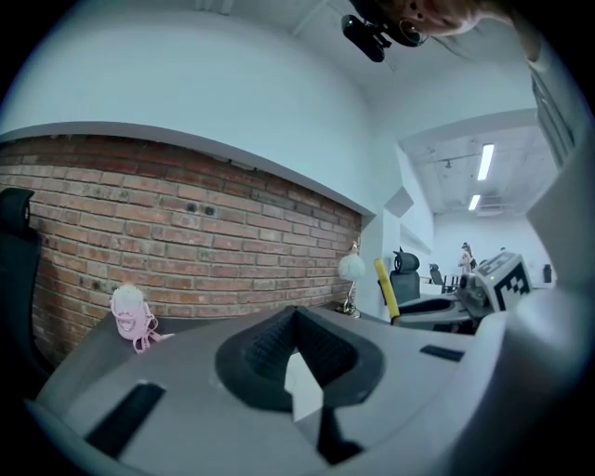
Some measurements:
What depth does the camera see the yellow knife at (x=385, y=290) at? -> 171 millimetres
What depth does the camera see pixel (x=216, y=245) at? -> 516 millimetres
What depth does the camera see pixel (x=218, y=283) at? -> 514 millimetres
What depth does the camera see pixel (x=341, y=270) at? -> 636 millimetres
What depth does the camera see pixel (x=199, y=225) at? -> 480 millimetres
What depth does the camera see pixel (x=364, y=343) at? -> 50 millimetres
